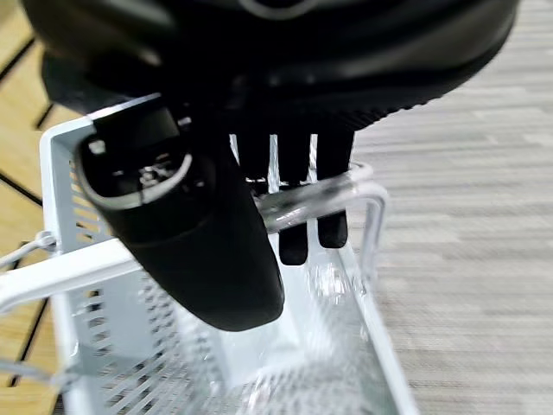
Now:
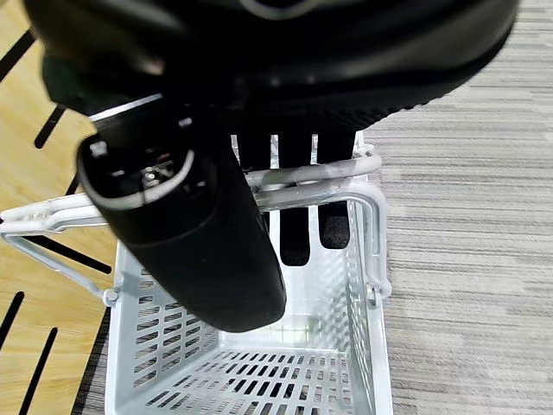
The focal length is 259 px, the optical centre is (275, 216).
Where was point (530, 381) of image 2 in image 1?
[449, 317]
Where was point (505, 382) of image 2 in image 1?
[427, 318]
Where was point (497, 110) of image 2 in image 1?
[426, 108]
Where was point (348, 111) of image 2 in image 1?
on the gripper
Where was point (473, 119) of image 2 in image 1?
[406, 116]
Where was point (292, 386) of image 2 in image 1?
hidden
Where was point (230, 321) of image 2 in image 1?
on the gripper
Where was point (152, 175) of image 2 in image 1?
on the gripper
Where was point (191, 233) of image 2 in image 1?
on the gripper
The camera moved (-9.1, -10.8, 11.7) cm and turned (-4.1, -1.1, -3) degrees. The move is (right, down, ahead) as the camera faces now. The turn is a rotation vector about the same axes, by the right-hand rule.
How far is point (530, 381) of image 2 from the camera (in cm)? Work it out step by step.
In image 1: (449, 317)
Lens distortion: too large to triangulate
Estimated depth ~ 48.2 cm
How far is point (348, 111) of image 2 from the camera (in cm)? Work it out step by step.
In image 1: it moves with the camera, so can't triangulate
Estimated depth ~ 6.3 cm
